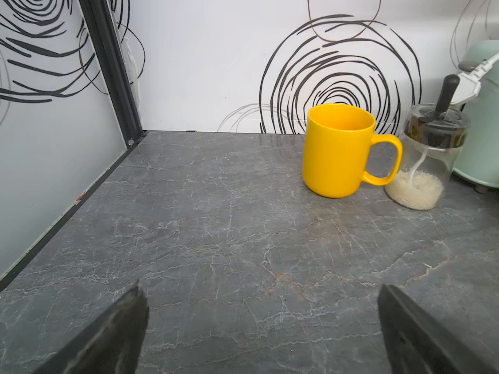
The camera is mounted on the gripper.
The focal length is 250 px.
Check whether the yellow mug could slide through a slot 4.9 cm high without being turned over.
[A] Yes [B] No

B

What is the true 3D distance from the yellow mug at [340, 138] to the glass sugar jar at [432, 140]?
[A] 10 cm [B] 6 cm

A

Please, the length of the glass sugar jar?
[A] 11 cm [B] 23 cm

A

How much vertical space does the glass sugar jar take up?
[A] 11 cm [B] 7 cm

A

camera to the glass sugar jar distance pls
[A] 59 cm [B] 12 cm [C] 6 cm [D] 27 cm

D

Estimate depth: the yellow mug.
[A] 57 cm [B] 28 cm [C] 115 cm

B

